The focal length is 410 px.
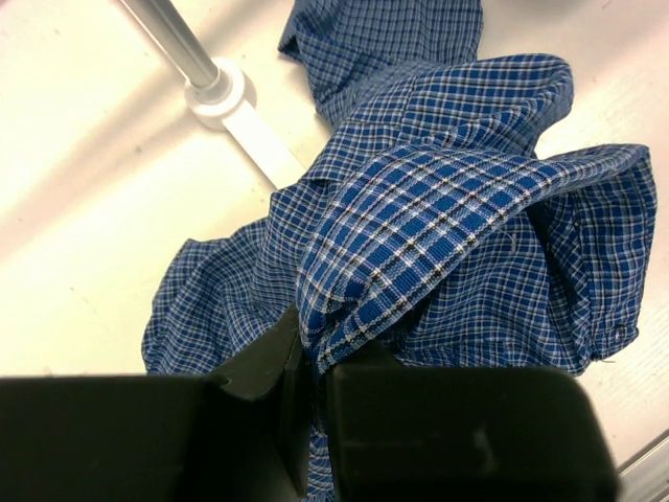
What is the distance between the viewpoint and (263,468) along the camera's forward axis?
0.063 metres

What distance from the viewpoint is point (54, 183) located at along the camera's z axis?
398 mm

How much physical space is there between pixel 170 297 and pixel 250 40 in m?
0.257

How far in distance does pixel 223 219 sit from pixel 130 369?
157 millimetres

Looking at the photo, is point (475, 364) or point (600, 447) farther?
point (475, 364)

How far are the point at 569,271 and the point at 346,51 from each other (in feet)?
0.815

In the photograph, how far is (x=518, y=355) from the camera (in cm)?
22.7

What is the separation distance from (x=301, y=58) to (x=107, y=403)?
0.383 metres

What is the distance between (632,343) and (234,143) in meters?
0.364

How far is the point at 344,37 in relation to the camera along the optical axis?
348 millimetres

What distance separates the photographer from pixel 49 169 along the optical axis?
401 mm

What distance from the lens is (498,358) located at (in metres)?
0.228

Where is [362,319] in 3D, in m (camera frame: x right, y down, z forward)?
(0.006, 0.015, 0.095)

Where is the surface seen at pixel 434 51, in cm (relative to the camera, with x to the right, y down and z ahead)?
(8.2, -17.4, 34.4)

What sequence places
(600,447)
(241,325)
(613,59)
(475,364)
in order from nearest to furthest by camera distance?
(600,447)
(475,364)
(241,325)
(613,59)

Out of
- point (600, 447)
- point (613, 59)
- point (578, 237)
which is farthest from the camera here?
point (613, 59)

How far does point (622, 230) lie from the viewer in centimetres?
18.6

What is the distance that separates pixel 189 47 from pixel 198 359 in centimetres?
22.5

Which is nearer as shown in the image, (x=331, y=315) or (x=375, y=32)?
(x=331, y=315)

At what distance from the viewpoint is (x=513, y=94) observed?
0.177 m

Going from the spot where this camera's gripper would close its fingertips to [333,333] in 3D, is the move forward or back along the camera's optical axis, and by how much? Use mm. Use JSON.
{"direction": "back", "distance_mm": 51}

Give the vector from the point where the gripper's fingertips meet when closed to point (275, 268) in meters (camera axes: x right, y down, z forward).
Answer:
(-0.029, -0.010, 0.084)

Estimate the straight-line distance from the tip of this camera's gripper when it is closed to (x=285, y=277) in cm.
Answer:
8.8

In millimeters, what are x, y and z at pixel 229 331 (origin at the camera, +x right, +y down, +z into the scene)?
(-71, 49, 270)

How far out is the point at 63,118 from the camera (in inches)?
15.99

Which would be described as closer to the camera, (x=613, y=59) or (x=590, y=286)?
(x=590, y=286)

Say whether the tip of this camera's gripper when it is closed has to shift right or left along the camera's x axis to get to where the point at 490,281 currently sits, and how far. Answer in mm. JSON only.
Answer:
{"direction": "right", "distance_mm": 89}
